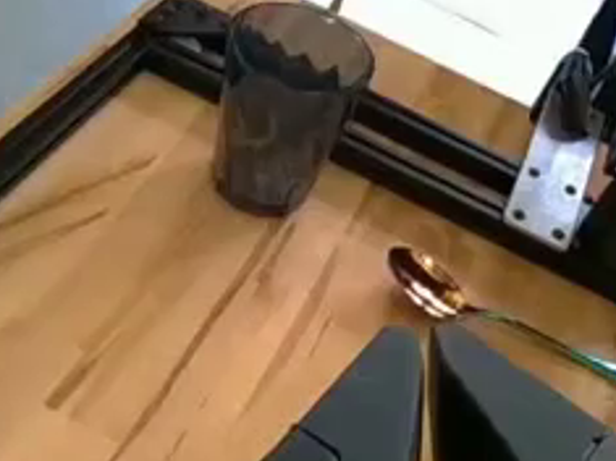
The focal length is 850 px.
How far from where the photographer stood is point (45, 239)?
1.623ft

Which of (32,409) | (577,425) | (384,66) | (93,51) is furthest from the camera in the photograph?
(384,66)

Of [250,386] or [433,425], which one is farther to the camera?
[250,386]

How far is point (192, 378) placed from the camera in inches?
18.08

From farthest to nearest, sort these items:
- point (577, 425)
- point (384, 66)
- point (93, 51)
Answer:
1. point (384, 66)
2. point (93, 51)
3. point (577, 425)

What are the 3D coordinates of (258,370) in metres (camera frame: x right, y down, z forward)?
(-0.027, 0.077, 0.473)

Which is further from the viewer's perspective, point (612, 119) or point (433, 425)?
point (612, 119)

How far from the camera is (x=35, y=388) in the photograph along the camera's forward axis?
0.43 meters

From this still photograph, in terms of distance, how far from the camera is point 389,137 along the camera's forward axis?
63.3 centimetres

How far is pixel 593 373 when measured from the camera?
0.54 metres

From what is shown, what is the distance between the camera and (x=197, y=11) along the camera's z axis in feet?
2.13

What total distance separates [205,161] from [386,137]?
143 millimetres

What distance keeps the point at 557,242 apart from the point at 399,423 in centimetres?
53.0

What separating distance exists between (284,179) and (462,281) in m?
0.14

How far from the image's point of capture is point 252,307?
50.2 cm

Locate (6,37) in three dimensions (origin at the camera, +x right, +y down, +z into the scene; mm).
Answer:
(-682, -438, 1951)

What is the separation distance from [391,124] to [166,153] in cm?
17.0

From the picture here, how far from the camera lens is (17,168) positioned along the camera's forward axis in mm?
521

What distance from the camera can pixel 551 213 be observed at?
0.60 metres

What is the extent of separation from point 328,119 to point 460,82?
0.821 feet

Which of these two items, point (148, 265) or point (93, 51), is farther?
point (93, 51)

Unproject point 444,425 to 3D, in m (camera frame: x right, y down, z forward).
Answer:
(0.015, 0.021, 0.090)

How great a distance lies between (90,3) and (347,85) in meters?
1.79
